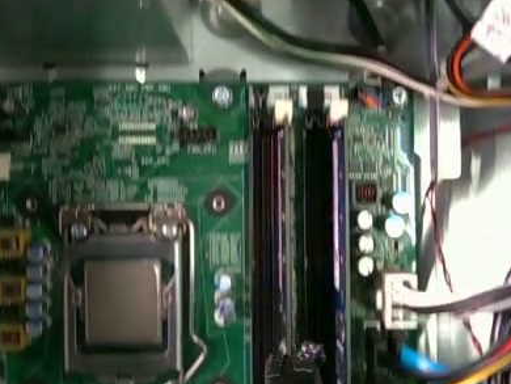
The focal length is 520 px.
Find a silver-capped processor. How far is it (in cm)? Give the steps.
Position in the image: (123, 302)
Opposite edges: (123, 260), (123, 347)
Apparent size = 347 - 260 = 87 px
Real size ~ 3.4 cm
Distance from the camera = focal length * real size / apparent size = 520 * 3.4 / 87 = 20.3 cm
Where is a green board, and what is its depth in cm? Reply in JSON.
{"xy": [146, 134], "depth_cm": 21.0}
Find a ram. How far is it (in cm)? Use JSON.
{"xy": [267, 244], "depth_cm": 20.6}
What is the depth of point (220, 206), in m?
0.210
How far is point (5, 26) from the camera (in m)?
0.166
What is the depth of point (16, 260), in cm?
20.5
